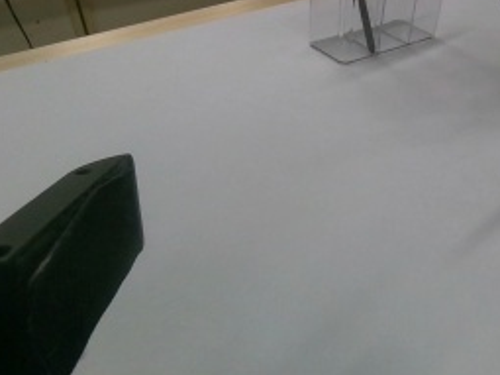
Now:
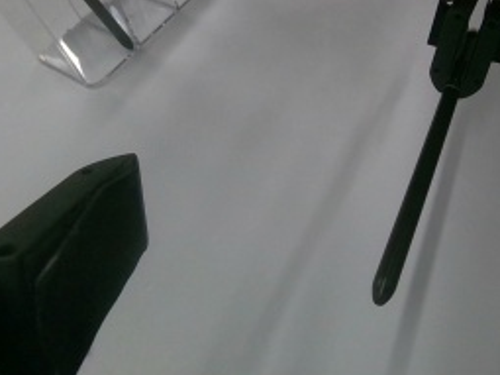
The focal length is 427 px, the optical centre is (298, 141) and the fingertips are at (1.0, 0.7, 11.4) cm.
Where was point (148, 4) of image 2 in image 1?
[387, 38]
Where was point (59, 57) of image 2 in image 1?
[322, 47]
